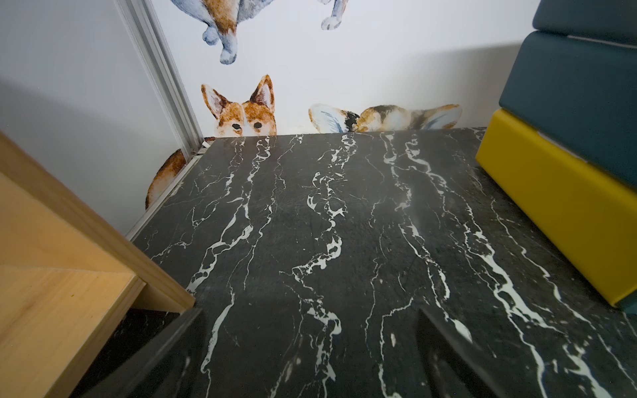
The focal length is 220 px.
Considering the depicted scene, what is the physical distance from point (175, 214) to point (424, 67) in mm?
450

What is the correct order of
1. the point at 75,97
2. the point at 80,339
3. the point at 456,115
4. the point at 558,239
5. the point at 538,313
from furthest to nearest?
the point at 456,115 > the point at 75,97 > the point at 558,239 > the point at 538,313 > the point at 80,339

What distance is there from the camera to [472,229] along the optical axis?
24.0 cm

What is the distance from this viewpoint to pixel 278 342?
6.85 inches

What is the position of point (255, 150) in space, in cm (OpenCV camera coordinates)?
(-10.2, -7.5, 40.9)

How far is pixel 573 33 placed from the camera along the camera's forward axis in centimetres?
18.9

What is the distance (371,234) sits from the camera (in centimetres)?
24.6

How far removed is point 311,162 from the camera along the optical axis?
14.35 inches

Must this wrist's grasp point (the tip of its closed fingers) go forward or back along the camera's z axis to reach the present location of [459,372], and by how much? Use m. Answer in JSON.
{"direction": "back", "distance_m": 0.027}

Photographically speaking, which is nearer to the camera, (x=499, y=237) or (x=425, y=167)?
(x=499, y=237)

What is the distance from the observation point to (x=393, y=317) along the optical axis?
7.11 inches

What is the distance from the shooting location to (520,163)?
0.787 feet

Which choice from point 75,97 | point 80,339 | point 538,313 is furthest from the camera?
point 75,97

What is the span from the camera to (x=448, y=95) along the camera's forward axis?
408 mm

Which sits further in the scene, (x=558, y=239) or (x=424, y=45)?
(x=424, y=45)

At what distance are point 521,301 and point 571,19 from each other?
0.226 meters

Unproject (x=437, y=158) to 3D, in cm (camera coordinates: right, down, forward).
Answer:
(19.5, -5.2, 34.4)

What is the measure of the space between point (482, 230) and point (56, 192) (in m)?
0.331

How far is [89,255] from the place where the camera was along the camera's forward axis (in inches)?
5.17

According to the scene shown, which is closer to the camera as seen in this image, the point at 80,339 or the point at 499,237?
the point at 80,339

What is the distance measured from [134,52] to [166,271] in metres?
0.338

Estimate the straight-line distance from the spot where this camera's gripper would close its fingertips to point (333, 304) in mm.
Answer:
106

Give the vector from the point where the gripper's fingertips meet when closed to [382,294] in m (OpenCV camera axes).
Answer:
(0.062, 0.032, 0.100)

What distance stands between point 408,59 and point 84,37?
46.5 cm

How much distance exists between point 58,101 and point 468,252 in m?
0.468

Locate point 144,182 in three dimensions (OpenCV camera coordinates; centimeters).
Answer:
(-28.1, -1.9, 37.5)

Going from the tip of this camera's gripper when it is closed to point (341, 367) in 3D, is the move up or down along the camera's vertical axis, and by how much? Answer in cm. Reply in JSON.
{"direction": "down", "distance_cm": 6.6}
